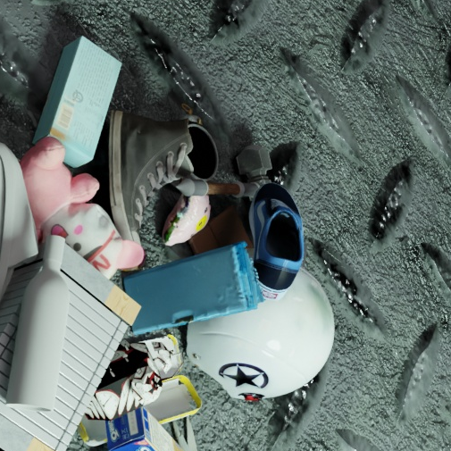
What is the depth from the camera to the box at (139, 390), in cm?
116.2
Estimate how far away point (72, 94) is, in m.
1.14
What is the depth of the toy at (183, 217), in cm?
126.4
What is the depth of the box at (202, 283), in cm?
113.0
